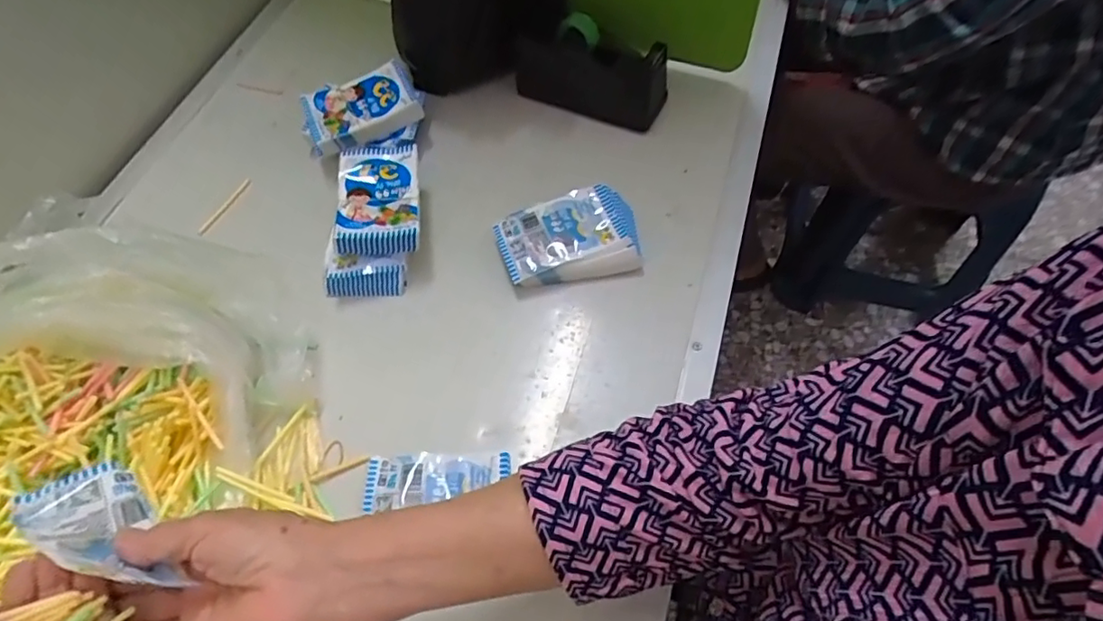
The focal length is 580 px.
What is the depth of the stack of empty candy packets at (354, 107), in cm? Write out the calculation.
Edge pixels: (305, 136), (417, 91)
True size ~ 12.1 cm
Size in the image = sqrt((417 - 305)**2 + (136 - 91)**2) = 121 px
Distance from the camera = focal length * true size / size in the image = 580 * 12.1 / 121 = 58.0 cm
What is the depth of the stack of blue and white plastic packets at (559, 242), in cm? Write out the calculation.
Edge pixels: (500, 255), (635, 222)
True size ~ 12.3 cm
Size in the image = sqrt((635 - 500)**2 + (255 - 222)**2) = 139 px
Distance from the camera = focal length * true size / size in the image = 580 * 12.3 / 139 = 51.3 cm
